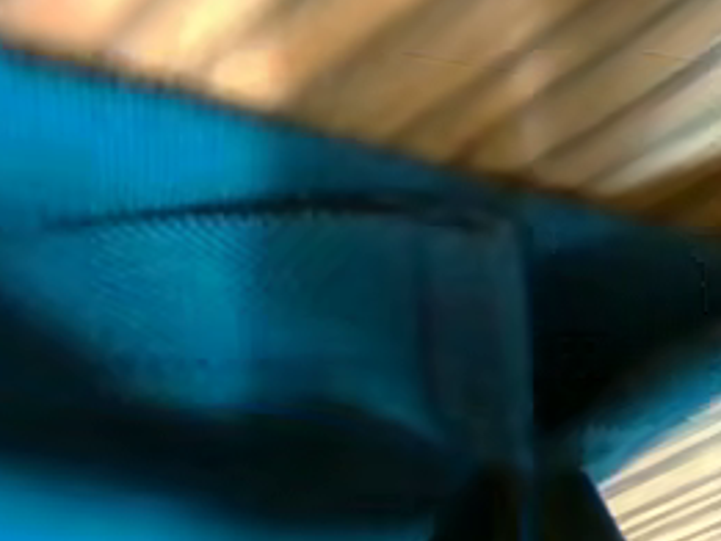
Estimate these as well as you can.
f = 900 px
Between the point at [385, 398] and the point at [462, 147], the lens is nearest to the point at [462, 147].
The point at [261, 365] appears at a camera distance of 4.6 inches.
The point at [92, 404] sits 5.0 inches from the camera.
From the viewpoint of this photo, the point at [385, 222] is 3.8 inches away.
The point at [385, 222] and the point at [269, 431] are 1.5 inches apart.
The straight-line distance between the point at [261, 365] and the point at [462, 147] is 1.6 inches.
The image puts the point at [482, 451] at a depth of 4.6 inches.
